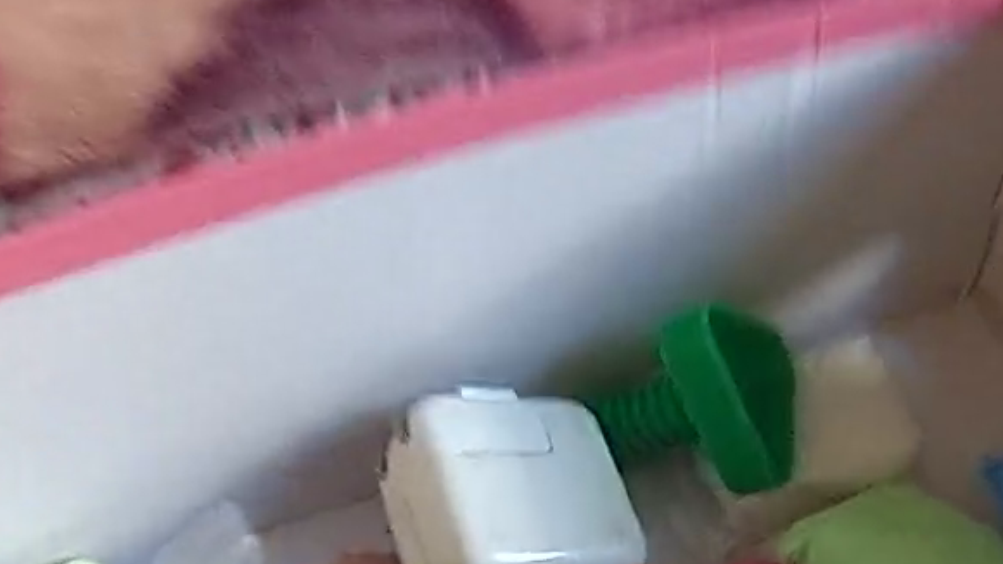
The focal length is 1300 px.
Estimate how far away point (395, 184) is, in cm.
22.5
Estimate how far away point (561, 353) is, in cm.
27.8
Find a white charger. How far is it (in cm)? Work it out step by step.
Position in the image: (505, 499)
Opposite edges: (392, 542), (615, 467)
Size in pixels = √((615 − 392)² + (542 − 467)²) = 235 px
Real size ≈ 4.9 cm
Distance = focal length × real size ÷ size in pixels = 1300 × 4.9 ÷ 235 = 27.1 cm
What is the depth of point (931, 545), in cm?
26.7
